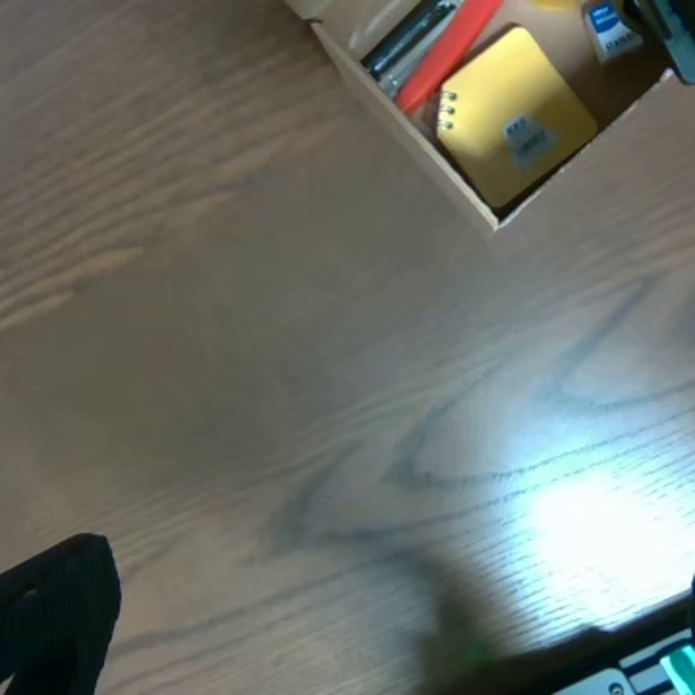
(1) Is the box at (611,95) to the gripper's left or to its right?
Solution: Right.
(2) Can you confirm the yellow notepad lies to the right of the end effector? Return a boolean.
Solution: True
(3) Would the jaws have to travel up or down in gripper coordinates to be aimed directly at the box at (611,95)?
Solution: Up.
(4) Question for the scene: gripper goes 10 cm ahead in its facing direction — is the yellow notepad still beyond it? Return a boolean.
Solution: True
